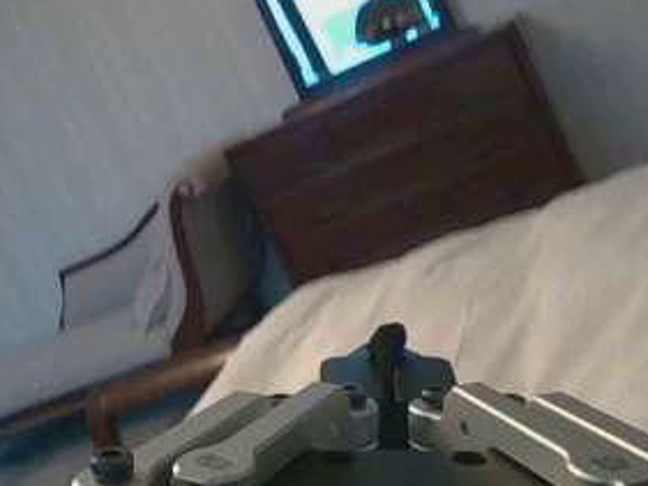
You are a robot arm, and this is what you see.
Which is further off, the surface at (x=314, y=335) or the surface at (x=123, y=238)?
surface at (x=123, y=238)
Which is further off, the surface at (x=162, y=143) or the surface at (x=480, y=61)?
surface at (x=162, y=143)
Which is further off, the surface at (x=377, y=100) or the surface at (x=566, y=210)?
surface at (x=377, y=100)
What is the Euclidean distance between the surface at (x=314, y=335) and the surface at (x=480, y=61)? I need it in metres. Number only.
1.76
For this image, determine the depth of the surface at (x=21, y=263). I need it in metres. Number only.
4.26
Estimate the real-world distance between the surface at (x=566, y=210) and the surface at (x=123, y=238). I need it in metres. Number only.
2.85
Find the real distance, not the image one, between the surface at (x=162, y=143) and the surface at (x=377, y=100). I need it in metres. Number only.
1.17
